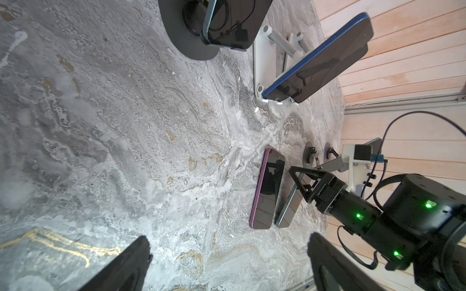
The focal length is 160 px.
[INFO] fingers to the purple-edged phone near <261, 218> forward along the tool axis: 0.162 m.
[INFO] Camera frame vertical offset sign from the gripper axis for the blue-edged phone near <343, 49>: Up.
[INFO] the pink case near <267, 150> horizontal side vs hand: Right.
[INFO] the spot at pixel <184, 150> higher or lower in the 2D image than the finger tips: Higher.
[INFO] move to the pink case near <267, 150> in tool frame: 0.079 m to the right; 0.055 m down; 0.219 m forward.
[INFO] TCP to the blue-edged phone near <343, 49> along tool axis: 0.188 m.
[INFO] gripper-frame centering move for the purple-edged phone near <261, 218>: 0.065 m to the right; 0.162 m down.
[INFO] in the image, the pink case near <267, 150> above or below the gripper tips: Above.
